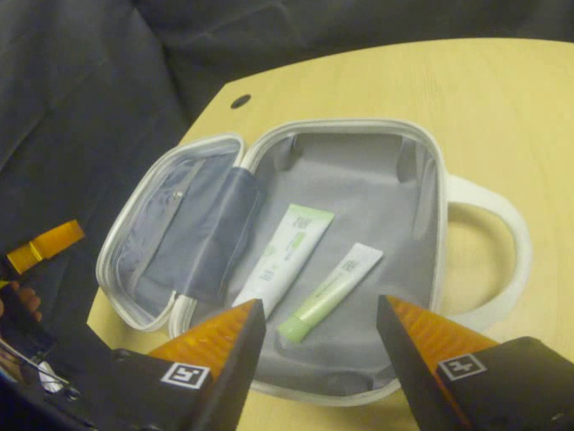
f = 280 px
Give me the depth of point column 430, row 357.
(A) 77 millimetres
(B) 23 millimetres
(C) 13 millimetres
(D) 42 millimetres
(A) 77 millimetres

Judge whether point column 251, row 82 lies more than 1100 millimetres away from the camera.
(A) Yes
(B) No
(B) No

How far away does point column 209, row 351 sit from the point where this was shot?
(A) 95 millimetres
(B) 67 millimetres
(C) 47 millimetres
(D) 135 millimetres
(A) 95 millimetres

Is it point column 227, row 12 or point column 354, row 369 that's farther from the camera?
(A) point column 227, row 12
(B) point column 354, row 369
(A) point column 227, row 12

What's the depth to point column 489, row 225?
(A) 66 millimetres
(B) 115 millimetres
(C) 203 millimetres
(D) 358 millimetres
(C) 203 millimetres

I want to know how far point column 201, row 237 is from the camera.
(A) 142 millimetres
(B) 262 millimetres
(B) 262 millimetres

